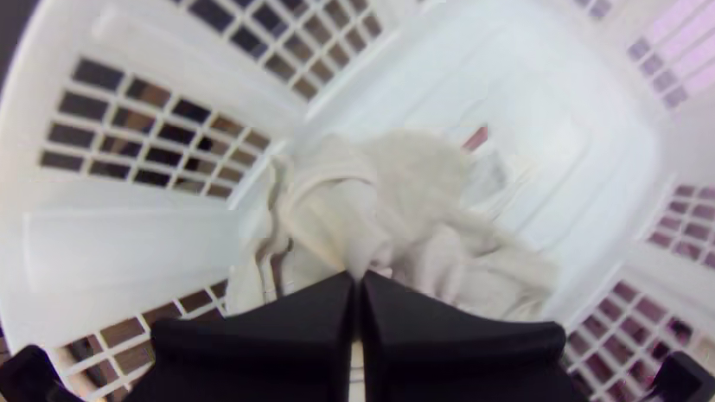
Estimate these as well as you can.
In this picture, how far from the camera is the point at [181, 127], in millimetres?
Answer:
Approximately 183 millimetres
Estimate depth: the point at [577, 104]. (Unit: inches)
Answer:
Approximately 8.6 inches
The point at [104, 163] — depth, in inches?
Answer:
Approximately 5.7 inches
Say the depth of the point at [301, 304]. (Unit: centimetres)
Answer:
Approximately 7.1 centimetres
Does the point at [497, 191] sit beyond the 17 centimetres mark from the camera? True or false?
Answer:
True
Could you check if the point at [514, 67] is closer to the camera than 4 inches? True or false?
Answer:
False
